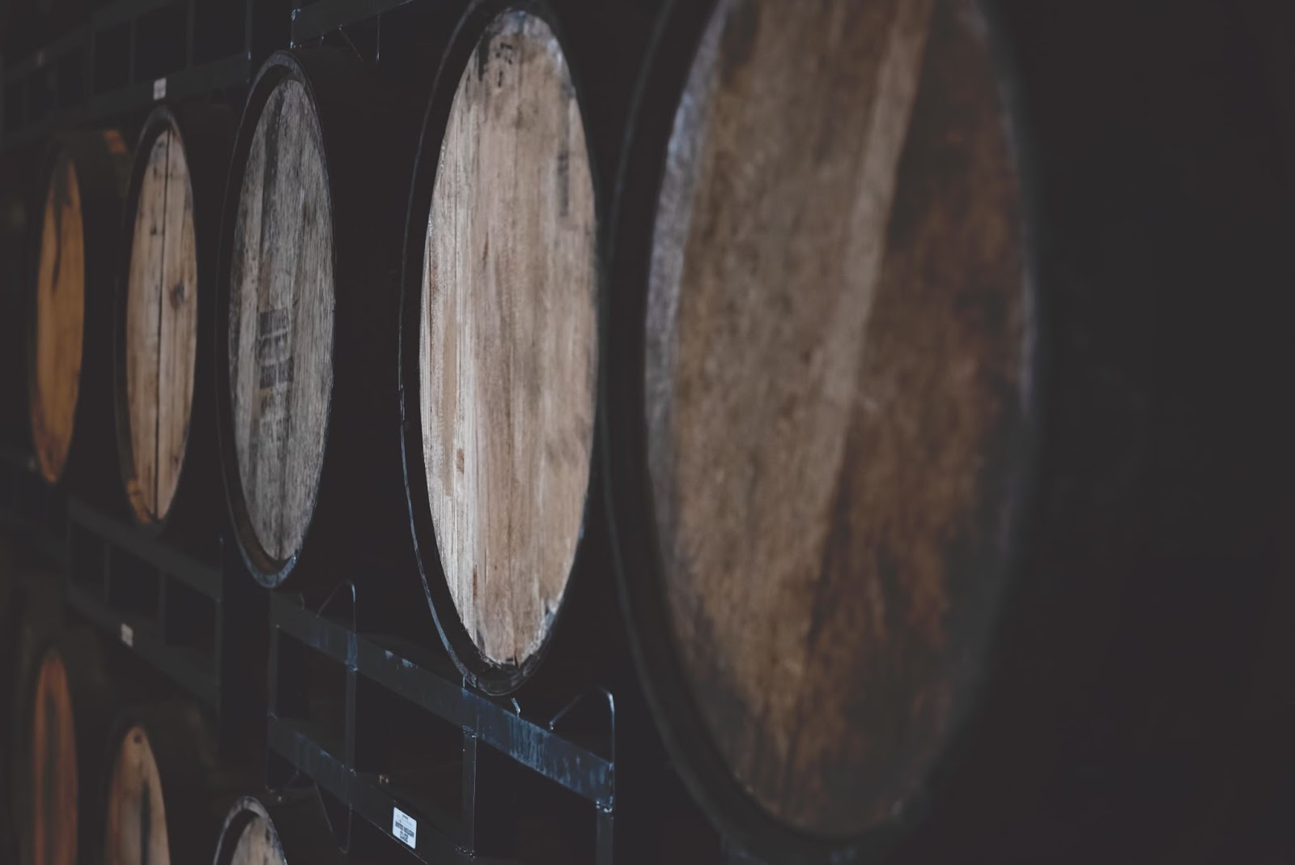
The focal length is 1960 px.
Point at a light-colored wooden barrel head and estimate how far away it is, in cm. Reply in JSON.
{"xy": [509, 338], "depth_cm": 160.3}
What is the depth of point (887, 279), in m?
1.20
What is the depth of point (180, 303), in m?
2.35
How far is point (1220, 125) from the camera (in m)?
1.16
